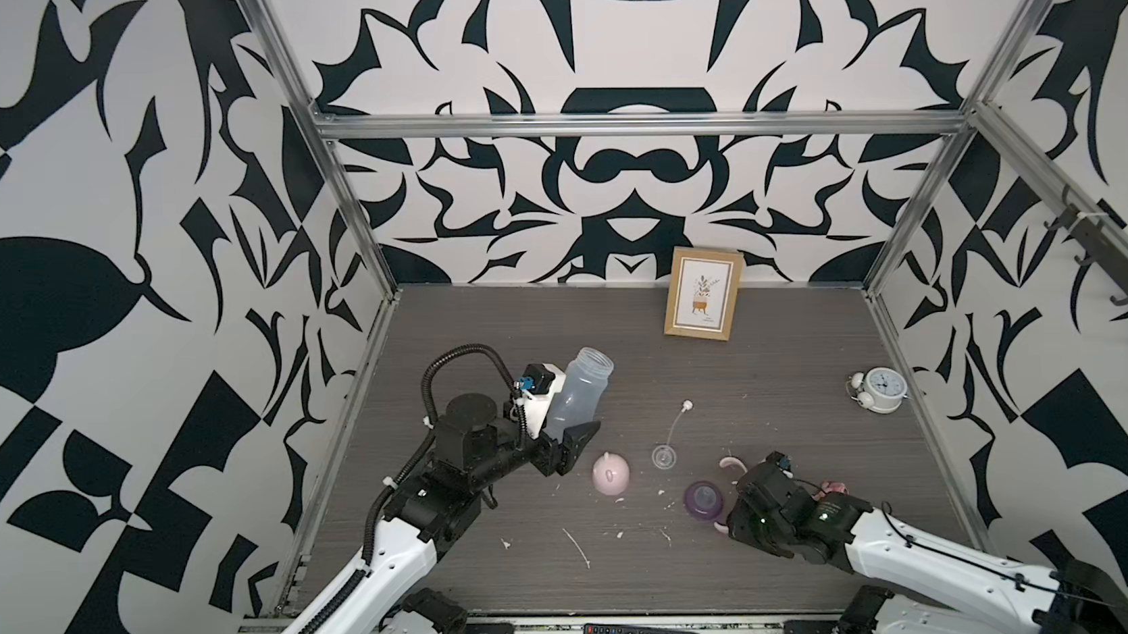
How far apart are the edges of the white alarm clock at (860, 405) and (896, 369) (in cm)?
10.9
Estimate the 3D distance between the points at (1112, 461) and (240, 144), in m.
1.318
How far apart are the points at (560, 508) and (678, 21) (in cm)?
83.4
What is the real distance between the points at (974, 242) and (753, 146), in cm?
44.2
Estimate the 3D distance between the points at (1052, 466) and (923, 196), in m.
0.567
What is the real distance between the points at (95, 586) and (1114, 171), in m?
1.342
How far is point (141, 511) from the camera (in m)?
0.603
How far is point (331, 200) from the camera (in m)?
1.050
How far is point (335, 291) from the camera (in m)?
1.053
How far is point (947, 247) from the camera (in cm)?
100.7
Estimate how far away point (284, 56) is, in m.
0.842
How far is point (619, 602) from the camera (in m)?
0.804
